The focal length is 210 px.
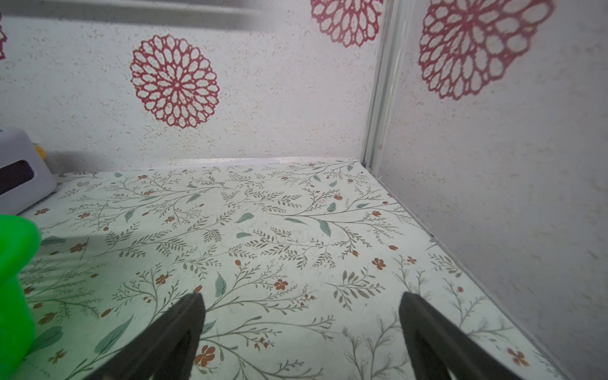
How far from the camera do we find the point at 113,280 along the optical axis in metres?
0.245

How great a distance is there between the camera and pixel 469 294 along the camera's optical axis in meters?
0.242

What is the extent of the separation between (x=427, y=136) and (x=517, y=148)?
0.150 metres

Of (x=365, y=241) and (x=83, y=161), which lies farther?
(x=83, y=161)

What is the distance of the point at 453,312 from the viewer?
0.226m

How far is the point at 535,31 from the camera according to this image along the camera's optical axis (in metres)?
0.240

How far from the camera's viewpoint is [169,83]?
457 millimetres

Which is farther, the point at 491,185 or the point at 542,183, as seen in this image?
the point at 491,185

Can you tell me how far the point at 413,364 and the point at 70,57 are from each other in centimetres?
66.1

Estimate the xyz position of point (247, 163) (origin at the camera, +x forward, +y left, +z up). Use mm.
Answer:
(538, 137, 54)

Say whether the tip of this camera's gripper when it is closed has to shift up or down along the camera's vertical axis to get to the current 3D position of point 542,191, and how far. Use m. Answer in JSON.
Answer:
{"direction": "up", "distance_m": 0.045}

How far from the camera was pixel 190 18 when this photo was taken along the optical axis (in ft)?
1.368

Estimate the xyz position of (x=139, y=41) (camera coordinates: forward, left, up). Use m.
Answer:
(0.419, 0.321, 0.266)

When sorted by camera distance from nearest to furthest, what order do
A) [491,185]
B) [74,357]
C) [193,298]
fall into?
[193,298]
[74,357]
[491,185]

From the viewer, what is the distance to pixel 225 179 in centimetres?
46.0

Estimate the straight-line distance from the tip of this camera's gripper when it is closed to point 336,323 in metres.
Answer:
0.146

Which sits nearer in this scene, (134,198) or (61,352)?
(61,352)

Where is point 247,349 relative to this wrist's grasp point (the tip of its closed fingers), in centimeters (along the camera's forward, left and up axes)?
(9.7, 5.0, -8.7)

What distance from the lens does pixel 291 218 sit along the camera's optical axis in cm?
35.3

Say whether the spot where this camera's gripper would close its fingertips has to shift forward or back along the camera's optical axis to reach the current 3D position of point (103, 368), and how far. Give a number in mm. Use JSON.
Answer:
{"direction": "back", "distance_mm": 40}

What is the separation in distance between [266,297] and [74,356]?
0.167m

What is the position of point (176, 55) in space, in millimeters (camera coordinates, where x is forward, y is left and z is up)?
(438, 257, 252)

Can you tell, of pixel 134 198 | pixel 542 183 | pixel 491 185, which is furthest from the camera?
pixel 134 198

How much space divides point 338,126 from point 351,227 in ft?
1.005

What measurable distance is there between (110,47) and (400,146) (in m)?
0.625

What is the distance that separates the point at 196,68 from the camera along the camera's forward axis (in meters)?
0.454

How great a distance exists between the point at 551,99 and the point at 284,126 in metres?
0.444
